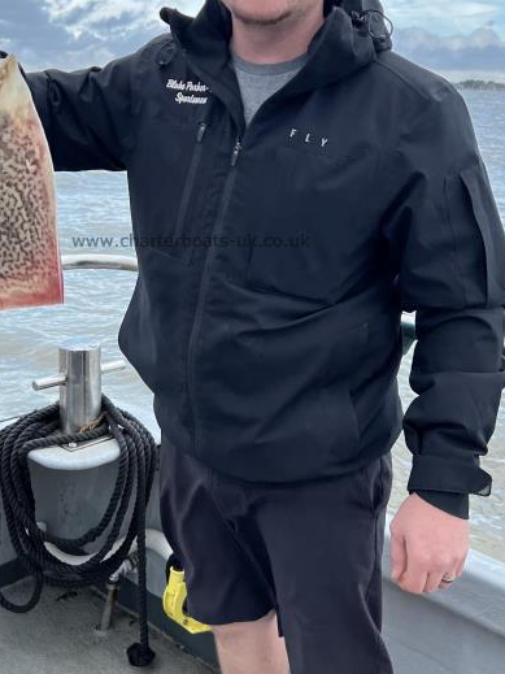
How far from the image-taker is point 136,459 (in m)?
2.66

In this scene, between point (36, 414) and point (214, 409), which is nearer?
point (214, 409)

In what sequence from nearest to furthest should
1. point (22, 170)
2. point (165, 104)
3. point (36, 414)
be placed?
point (22, 170) < point (165, 104) < point (36, 414)

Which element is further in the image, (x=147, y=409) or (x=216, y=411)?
(x=147, y=409)

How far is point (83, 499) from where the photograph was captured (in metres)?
2.84

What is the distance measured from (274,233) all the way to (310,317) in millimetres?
182

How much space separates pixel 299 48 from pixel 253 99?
0.15 m

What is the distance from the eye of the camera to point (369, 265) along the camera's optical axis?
5.29 ft

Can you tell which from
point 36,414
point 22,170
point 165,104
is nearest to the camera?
point 22,170

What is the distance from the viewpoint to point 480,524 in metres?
7.21

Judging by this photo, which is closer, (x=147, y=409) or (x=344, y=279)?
(x=344, y=279)

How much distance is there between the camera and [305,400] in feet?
5.33

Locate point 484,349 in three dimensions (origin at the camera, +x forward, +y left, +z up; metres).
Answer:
(1.52, -0.43, -0.02)

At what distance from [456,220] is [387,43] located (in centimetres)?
41

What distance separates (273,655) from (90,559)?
885 millimetres

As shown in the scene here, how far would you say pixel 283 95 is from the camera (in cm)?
155

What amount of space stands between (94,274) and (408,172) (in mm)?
8317

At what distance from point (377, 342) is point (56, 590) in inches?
71.9

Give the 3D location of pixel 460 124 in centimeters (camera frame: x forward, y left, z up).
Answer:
(152, -40, 41)

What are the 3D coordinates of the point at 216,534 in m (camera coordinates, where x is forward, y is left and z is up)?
(1.89, 0.09, -0.45)

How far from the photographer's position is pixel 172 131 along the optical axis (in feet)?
5.63

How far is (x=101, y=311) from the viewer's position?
8.56m

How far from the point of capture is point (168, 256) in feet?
5.59
